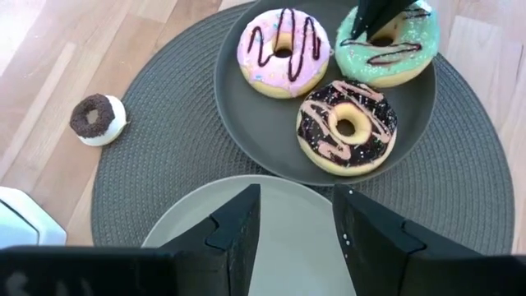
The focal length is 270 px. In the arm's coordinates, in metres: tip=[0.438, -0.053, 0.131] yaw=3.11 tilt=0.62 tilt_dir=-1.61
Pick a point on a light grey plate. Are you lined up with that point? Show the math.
Light grey plate: at (283, 247)
Going straight down, the gripper lands at: (277, 211)
Offset right in the image: about 0.005 m
Offset up in the image: about -0.029 m
Image right, in the arm's axes = (cos(yaw), sin(yaw)) = (cos(3.11), sin(3.11)) = (-1.000, 0.032)
Image up, in the arm's axes = (-sin(yaw), cos(yaw)) = (-0.032, -1.000)
Move = offset right * image right + offset up * image up = 0.005 * (-1.000, 0.032) + (-0.029) * (-0.032, -1.000) = (-0.004, 0.029) m
Target = tip + move = (0.438, -0.053) + (-0.004, 0.029) = (0.434, -0.024) m
Distance to move = sqrt((-0.004)^2 + 0.029^2) = 0.029 m
Lined up (within 0.02 m)? 0.029 >= 0.02, so no
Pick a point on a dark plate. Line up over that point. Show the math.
Dark plate: at (247, 123)
Going straight down, the gripper lands at: (277, 211)
Offset right in the image: about -0.025 m
Offset up in the image: about 0.077 m
Image right, in the arm's axes = (cos(yaw), sin(yaw)) = (cos(3.11), sin(3.11)) = (-1.000, 0.032)
Image up, in the arm's axes = (-sin(yaw), cos(yaw)) = (-0.032, -1.000)
Move = offset right * image right + offset up * image up = -0.025 * (-1.000, 0.032) + 0.077 * (-0.032, -1.000) = (0.023, -0.078) m
Target = tip + move = (0.438, -0.053) + (0.023, -0.078) = (0.461, -0.131) m
Distance to move = sqrt(0.023^2 + (-0.078)^2) = 0.081 m
Already lined up (within 0.02 m)? 0.081 >= 0.02, so no
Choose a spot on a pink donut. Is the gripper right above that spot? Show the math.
Pink donut: at (283, 51)
Going straight down, the gripper lands at: (277, 211)
Offset right in the image: about 0.008 m
Offset up in the image: about 0.140 m
Image right, in the arm's axes = (cos(yaw), sin(yaw)) = (cos(3.11), sin(3.11)) = (-1.000, 0.032)
Image up, in the arm's axes = (-sin(yaw), cos(yaw)) = (-0.032, -1.000)
Move = offset right * image right + offset up * image up = 0.008 * (-1.000, 0.032) + 0.140 * (-0.032, -1.000) = (-0.012, -0.140) m
Target = tip + move = (0.438, -0.053) + (-0.012, -0.140) = (0.426, -0.193) m
Distance to move = sqrt((-0.012)^2 + (-0.140)^2) = 0.141 m
Lined up (within 0.02 m)? 0.141 >= 0.02, so no
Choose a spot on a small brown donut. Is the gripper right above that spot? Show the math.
Small brown donut: at (97, 119)
Going straight down, the gripper lands at: (277, 211)
Offset right in the image: about -0.157 m
Offset up in the image: about 0.078 m
Image right, in the arm's axes = (cos(yaw), sin(yaw)) = (cos(3.11), sin(3.11)) = (-1.000, 0.032)
Image up, in the arm's axes = (-sin(yaw), cos(yaw)) = (-0.032, -1.000)
Move = offset right * image right + offset up * image up = -0.157 * (-1.000, 0.032) + 0.078 * (-0.032, -1.000) = (0.155, -0.083) m
Target = tip + move = (0.438, -0.053) + (0.155, -0.083) = (0.593, -0.136) m
Distance to move = sqrt(0.155^2 + (-0.083)^2) = 0.176 m
Lined up (within 0.02 m)? 0.176 >= 0.02, so no
